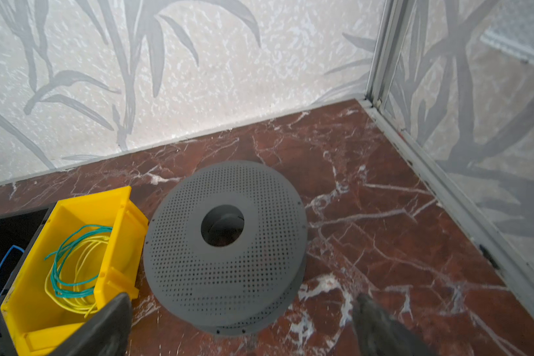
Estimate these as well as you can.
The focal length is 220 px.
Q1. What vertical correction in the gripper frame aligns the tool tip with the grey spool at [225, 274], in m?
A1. down: 0.105

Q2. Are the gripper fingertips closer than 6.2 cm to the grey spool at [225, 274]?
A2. No.

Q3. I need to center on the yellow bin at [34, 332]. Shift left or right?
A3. left

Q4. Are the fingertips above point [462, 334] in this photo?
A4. Yes.

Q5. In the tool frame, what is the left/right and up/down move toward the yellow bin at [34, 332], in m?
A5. left: 0.231, down: 0.175

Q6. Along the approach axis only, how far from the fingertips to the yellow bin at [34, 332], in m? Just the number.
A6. 0.091

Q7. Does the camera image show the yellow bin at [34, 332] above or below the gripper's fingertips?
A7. Below.

